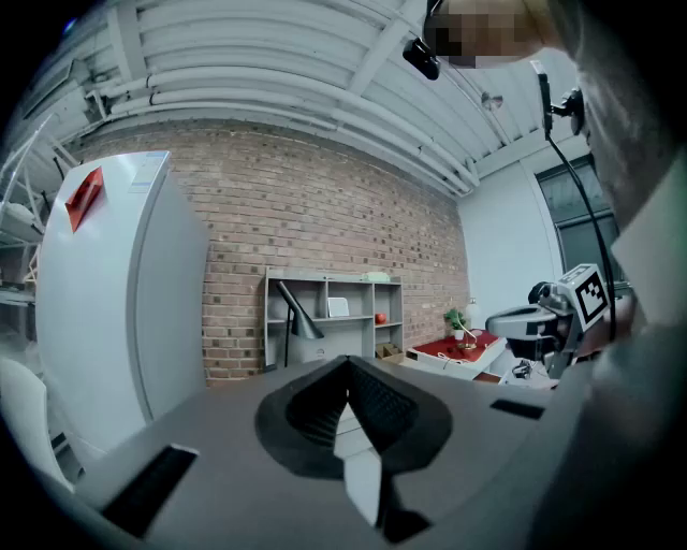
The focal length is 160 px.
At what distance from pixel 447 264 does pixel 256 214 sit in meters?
1.90

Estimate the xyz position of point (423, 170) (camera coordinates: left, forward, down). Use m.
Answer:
(-0.896, 1.512, -1.179)

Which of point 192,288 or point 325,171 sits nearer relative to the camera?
point 192,288

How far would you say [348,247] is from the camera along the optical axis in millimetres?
1134

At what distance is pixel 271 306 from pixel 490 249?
2536mm

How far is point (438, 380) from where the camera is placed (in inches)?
2.51

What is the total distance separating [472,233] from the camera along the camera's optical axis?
6.175 feet

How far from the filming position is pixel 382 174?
4.647 ft

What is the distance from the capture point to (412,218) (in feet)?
4.91

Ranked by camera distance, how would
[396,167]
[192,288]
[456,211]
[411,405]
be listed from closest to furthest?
[411,405] < [192,288] < [396,167] < [456,211]

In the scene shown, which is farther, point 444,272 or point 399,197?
point 444,272

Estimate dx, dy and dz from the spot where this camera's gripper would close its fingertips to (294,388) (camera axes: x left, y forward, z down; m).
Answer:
(0.030, -0.045, -0.001)

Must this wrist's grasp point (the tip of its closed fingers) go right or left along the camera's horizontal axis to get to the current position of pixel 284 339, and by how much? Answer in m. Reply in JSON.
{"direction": "left", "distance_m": 0.341}

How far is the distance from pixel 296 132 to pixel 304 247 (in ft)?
3.47

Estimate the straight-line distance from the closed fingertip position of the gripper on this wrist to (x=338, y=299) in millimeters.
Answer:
885

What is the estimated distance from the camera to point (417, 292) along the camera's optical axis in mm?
1379

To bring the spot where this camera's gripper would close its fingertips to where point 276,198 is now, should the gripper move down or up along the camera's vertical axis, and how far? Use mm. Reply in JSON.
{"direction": "up", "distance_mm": 563}

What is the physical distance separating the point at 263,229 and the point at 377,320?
92.7 centimetres

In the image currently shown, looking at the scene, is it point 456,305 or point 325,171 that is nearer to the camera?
point 325,171

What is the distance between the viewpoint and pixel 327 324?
3.242 feet

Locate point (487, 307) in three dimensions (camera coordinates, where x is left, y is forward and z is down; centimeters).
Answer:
(-186.2, 165.7, 41.1)

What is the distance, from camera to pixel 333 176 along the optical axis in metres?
1.17

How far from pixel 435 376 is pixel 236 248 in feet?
3.36

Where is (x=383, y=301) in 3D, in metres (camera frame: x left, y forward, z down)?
(-0.305, 1.184, 0.191)

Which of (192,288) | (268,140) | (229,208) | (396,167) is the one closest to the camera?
(192,288)

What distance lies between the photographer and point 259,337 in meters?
0.82

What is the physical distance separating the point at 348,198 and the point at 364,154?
2.075ft
